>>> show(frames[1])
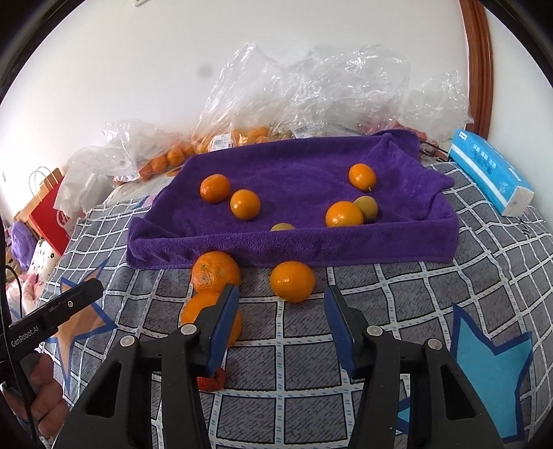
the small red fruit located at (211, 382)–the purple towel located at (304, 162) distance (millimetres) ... 294
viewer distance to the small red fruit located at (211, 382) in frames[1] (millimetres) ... 106
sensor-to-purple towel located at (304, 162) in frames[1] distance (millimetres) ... 305
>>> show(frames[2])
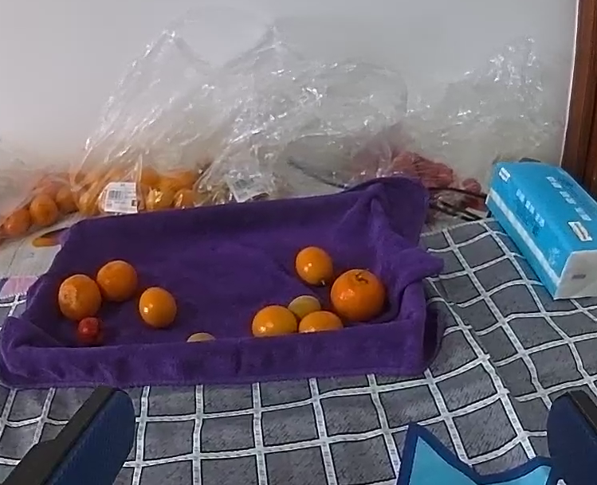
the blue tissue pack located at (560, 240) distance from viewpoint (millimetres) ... 371
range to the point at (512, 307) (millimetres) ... 377
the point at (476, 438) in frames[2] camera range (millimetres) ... 288
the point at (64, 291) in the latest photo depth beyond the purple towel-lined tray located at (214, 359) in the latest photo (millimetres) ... 56
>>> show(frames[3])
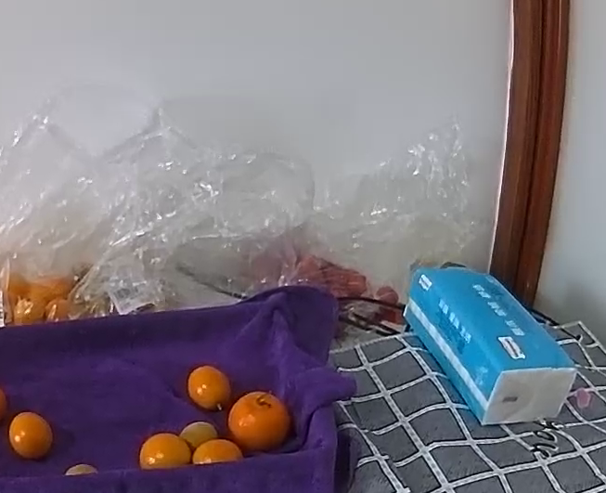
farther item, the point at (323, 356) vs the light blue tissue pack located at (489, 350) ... point at (323, 356)
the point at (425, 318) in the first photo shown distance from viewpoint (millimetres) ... 125
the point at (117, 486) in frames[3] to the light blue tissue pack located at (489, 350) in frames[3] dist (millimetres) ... 284
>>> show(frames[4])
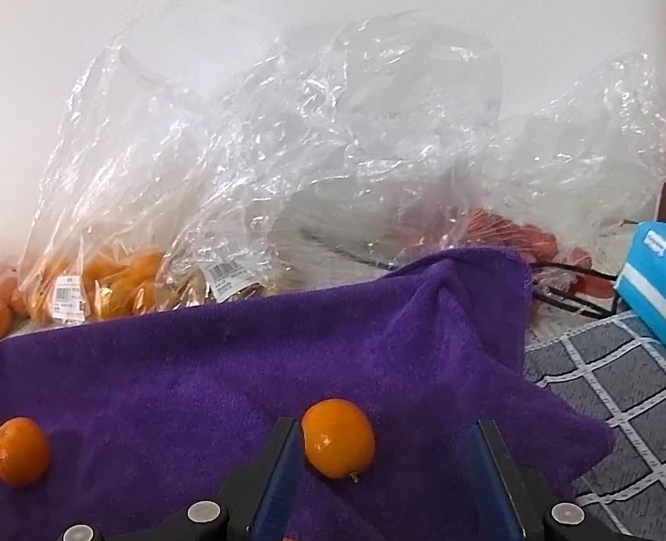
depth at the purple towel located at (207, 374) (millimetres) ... 245
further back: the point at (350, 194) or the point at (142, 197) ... point at (142, 197)
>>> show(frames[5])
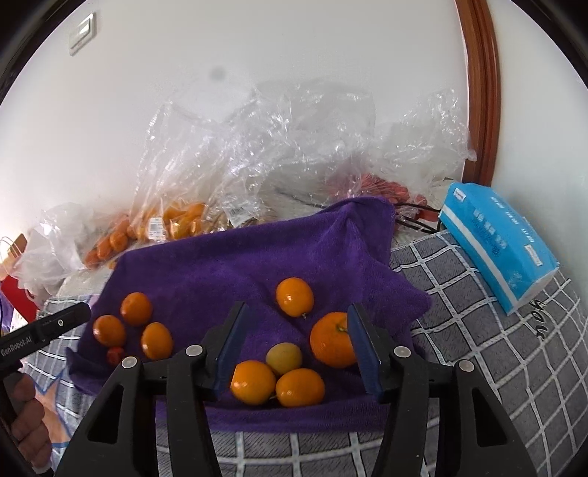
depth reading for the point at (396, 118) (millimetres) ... 347
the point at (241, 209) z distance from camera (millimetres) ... 304
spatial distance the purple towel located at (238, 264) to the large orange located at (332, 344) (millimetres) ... 156
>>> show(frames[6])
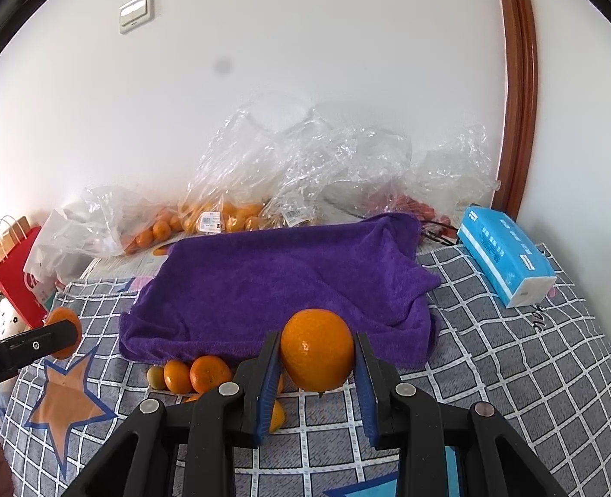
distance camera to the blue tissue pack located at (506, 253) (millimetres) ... 261
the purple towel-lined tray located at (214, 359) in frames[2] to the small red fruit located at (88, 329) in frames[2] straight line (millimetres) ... 122
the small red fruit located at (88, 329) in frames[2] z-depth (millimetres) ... 379
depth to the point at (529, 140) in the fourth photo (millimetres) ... 346
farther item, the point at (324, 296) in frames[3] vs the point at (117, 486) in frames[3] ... point at (324, 296) in frames[3]
